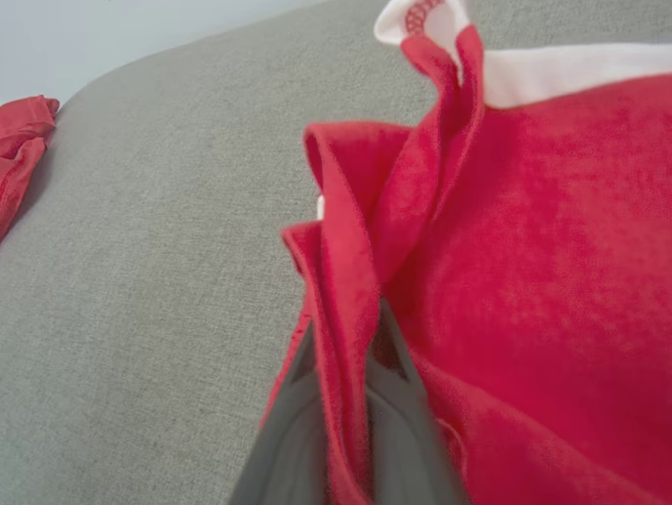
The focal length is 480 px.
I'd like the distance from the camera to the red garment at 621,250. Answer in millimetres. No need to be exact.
About 137 millimetres.
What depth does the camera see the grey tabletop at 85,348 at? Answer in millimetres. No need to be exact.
About 260 millimetres.
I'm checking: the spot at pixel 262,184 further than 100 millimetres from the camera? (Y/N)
Y.
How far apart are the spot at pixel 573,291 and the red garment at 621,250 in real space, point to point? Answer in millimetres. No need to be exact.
About 19 millimetres.
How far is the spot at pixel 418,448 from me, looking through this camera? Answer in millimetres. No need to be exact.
About 67 millimetres.
